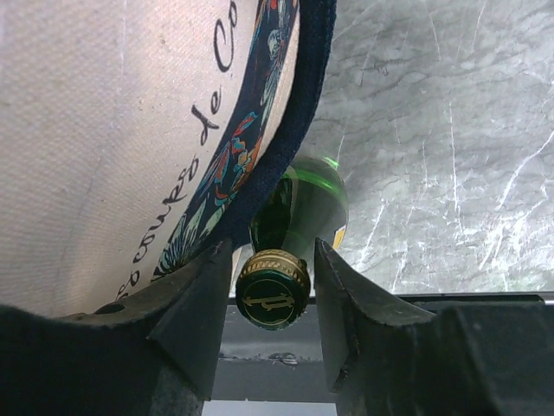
### From this vantage point, how far off is the gold-rimmed cap at pixel (273, 290)?
0.123 m

### Which is closer to where the photo was taken from, the point at (389, 65) or the point at (312, 190)?
The point at (312, 190)

### what is distance between the point at (426, 19) and the gold-rimmed cap at pixel (273, 290)
0.243 m

### Let me know the depth of the point at (426, 19).
0.254 m

